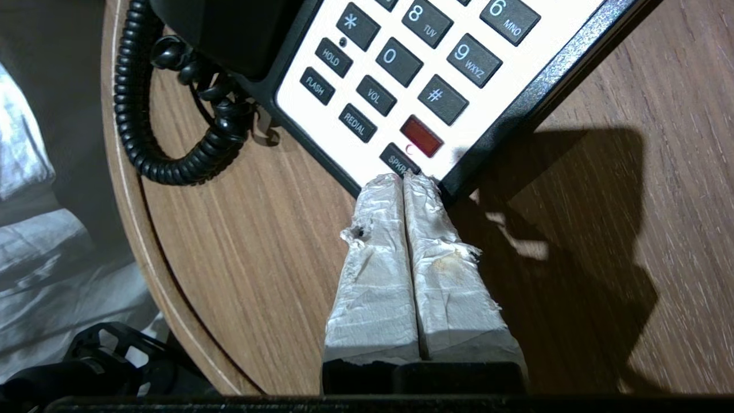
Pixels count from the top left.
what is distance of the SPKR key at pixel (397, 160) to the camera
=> Approx. 137 mm
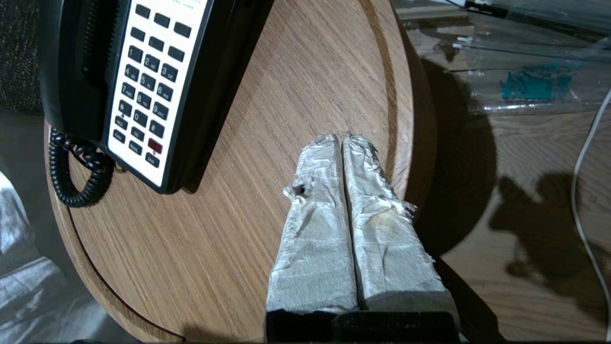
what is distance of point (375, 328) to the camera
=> Approx. 68 mm
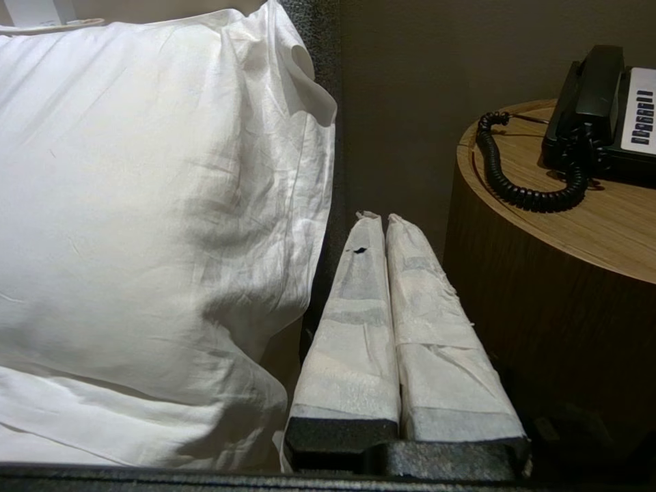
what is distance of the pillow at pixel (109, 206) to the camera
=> Approx. 305 mm
